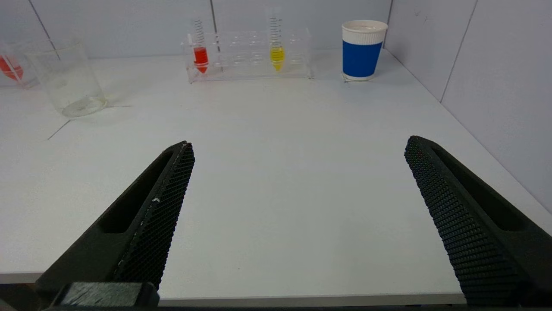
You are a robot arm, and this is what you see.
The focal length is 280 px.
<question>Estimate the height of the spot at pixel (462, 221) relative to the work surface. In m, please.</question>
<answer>0.147 meters</answer>
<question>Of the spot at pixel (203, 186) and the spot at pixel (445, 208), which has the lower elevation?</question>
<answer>the spot at pixel (203, 186)</answer>
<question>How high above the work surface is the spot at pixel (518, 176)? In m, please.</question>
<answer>0.000 meters</answer>
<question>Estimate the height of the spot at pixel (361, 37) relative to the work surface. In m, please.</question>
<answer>0.080 meters</answer>
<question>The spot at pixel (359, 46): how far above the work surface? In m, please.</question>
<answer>0.066 meters</answer>
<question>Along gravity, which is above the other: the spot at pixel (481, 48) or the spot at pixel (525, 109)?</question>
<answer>the spot at pixel (481, 48)</answer>
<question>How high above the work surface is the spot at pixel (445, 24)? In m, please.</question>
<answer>0.102 meters</answer>
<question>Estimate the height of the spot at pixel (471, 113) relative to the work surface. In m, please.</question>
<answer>0.021 meters</answer>
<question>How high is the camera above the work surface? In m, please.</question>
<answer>0.216 meters</answer>
